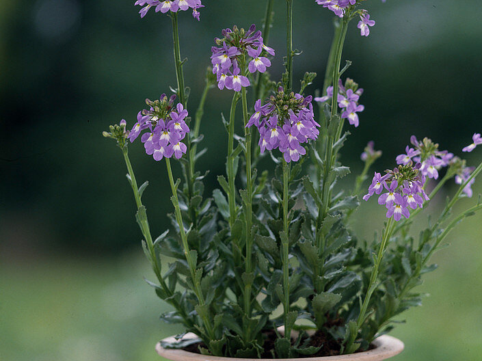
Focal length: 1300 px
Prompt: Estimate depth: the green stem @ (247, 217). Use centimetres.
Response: 89.0 centimetres

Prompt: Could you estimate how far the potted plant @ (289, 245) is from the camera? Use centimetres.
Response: 91.7 centimetres

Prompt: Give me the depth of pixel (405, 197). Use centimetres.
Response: 86.0 centimetres

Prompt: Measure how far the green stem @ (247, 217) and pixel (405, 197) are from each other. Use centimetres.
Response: 11.1 centimetres

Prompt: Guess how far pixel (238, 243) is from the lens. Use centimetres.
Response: 91.7 centimetres

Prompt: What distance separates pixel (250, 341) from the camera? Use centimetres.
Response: 91.0 centimetres

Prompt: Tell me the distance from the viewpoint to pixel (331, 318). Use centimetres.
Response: 94.4 centimetres

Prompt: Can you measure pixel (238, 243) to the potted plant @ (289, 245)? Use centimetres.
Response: 3.6 centimetres

